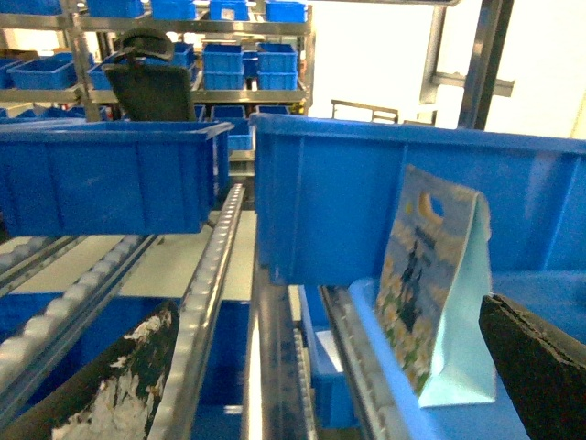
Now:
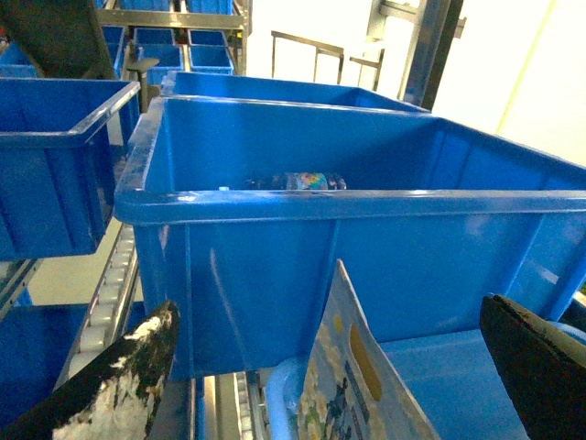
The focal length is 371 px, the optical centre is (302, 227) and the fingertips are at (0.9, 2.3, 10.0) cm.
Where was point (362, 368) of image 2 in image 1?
[428, 216]
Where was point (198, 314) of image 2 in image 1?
[301, 219]
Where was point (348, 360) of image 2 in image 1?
[417, 225]
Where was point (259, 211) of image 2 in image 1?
[351, 129]
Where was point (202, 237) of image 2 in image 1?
[310, 149]
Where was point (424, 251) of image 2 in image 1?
[478, 182]
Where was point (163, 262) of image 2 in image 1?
[282, 168]
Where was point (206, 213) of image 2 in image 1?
[315, 127]
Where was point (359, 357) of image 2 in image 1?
[426, 212]
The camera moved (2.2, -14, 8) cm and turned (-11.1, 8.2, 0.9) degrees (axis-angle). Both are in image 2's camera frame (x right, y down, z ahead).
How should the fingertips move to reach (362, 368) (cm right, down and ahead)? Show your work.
In image 1: (428, 216)
Lens distortion: small
Without the rotation = (428, 216) rotated by (11.1, -8.2, -0.9) degrees = (373, 143)
Disparity in y = 143 - 368 = -225 px
Pixels from centre = 143 - 227 = -84 px
Depth = (focal length × move down - pixels from centre × move ahead) / disparity = (371 × (-14) - (-84) × 8) / (-225) = (-5194 - (-672)) / (-225) = -4522 / (-225) = 20.1 cm
Right of the camera = (x - centre x) × depth / focal length = (362 - 302) × 20.1 / 371 = 3.3 cm
Down from the camera = (y - centre y) × depth / focal length = (368 - 227) × 20.1 / 371 = 7.6 cm
From the fingertips = (right, down, depth) - fingertips = (3.3, 7.6, 20.1) - (0.9, 2.3, 10.0) = (2.4, 5.3, 10.1) cm
Between the fingers? no
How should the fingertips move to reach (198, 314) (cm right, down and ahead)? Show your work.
In image 1: (301, 219)
Lens distortion: small
Without the rotation = (301, 219) rotated by (11.1, -8.2, -0.9) degrees = (246, 146)
Disparity in y = 146 - 314 = -168 px
Pixels from centre = 146 - 227 = -81 px
Depth = (focal length × move down - pixels from centre × move ahead) / disparity = (371 × (-14) - (-81) × 8) / (-168) = (-5194 - (-648)) / (-168) = -4546 / (-168) = 27.1 cm
Right of the camera = (x - centre x) × depth / focal length = (198 - 302) × 27.1 / 371 = -7.6 cm
Down from the camera = (y - centre y) × depth / focal length = (314 - 227) × 27.1 / 371 = 6.4 cm
From the fingertips = (right, down, depth) - fingertips = (-7.6, 6.4, 27.1) - (0.9, 2.3, 10.0) = (-8.5, 4.1, 17.1) cm
Between the fingers? no
